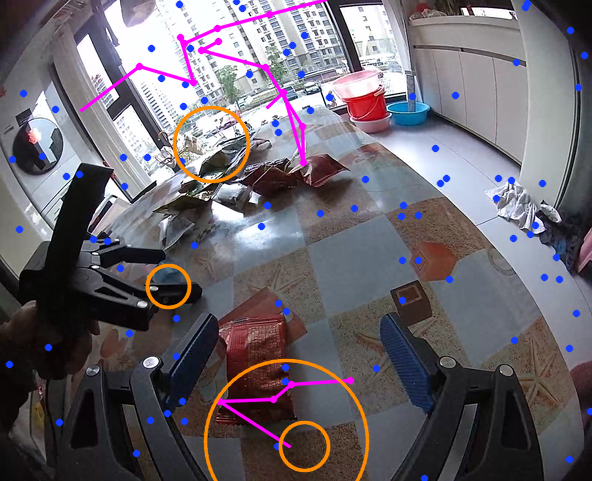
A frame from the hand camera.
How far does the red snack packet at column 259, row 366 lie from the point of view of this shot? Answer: 4.1 inches.
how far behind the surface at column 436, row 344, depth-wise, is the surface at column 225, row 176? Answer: 8.8 inches.
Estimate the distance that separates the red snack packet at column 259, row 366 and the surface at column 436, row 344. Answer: 3.5 inches.
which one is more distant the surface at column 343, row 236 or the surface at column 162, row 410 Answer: The surface at column 343, row 236.
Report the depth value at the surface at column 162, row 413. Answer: 1.7 inches.
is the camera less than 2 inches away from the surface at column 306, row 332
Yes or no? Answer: No.
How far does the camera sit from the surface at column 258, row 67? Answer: 62.1 inches.
